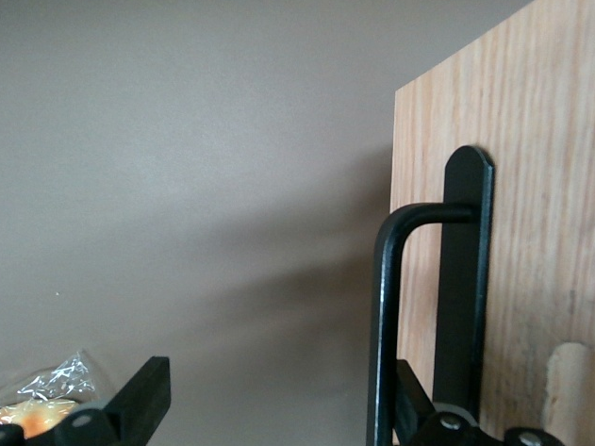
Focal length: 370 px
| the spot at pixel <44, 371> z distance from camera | 0.364 m. |
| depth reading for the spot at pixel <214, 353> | 0.383 m. |
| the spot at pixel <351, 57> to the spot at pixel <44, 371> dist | 0.438 m. |
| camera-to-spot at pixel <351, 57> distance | 0.364 m. |
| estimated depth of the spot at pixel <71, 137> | 0.343 m. |
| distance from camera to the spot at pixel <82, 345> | 0.366 m. |
